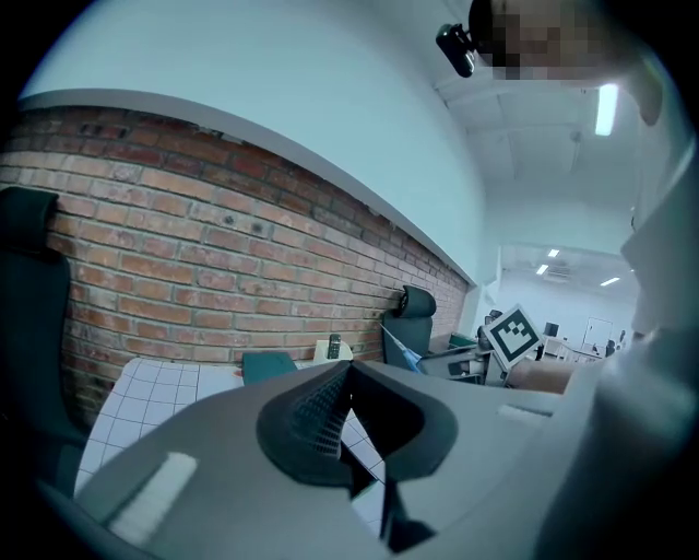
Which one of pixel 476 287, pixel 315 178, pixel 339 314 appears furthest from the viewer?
pixel 476 287

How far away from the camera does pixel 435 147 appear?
0.790 meters

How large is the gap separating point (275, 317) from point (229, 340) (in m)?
0.165

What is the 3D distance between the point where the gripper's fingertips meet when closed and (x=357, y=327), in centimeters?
67.8

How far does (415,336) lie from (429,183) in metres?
0.855

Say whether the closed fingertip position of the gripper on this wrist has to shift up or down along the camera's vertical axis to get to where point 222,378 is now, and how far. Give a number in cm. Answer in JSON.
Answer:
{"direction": "down", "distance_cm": 23.6}

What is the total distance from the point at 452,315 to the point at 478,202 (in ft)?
4.593

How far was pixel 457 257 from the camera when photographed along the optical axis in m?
1.158

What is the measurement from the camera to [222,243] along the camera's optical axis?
0.390 meters

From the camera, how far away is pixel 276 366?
0.422 m

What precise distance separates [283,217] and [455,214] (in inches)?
46.83

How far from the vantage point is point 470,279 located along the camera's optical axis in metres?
1.644

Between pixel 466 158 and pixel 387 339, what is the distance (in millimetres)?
1873

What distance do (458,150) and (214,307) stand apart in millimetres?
1910

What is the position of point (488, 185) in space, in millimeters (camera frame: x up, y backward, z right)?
(1438, -1885, 2142)

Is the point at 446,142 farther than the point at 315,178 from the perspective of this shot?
Yes

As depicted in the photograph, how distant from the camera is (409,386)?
0.071 m

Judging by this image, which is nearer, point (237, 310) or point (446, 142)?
point (237, 310)

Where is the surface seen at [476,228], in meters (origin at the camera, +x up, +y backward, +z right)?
(0.575, -1.555, 1.441)

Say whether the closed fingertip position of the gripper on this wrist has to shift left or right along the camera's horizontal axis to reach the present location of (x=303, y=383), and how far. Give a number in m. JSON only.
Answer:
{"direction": "left", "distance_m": 0.032}

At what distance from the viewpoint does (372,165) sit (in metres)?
0.510

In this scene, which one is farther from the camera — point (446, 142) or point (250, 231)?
point (446, 142)

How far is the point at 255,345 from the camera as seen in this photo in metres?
0.482

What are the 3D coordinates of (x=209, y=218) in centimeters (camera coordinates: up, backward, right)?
(16.6, -35.7, -38.4)

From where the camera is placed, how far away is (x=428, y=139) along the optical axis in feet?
2.415

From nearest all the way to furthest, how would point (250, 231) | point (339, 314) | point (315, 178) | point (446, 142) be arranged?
point (250, 231)
point (315, 178)
point (339, 314)
point (446, 142)

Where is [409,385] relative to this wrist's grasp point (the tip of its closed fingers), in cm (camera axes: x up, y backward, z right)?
(0.0, 3.8, 2.2)
